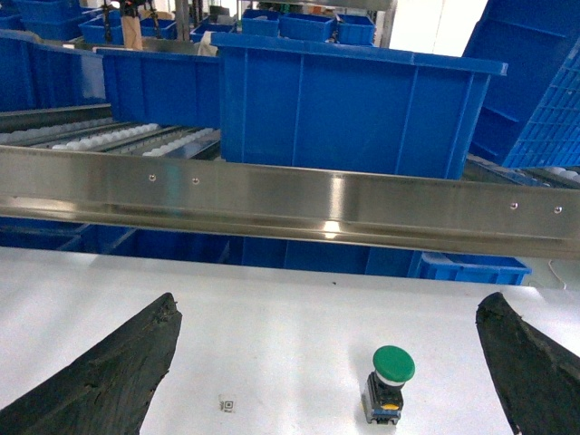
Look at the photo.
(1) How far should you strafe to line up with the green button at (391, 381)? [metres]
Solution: Right 0.074 m
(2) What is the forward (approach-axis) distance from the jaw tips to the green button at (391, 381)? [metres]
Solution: 0.130 m
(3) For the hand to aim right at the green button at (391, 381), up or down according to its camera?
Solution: Down
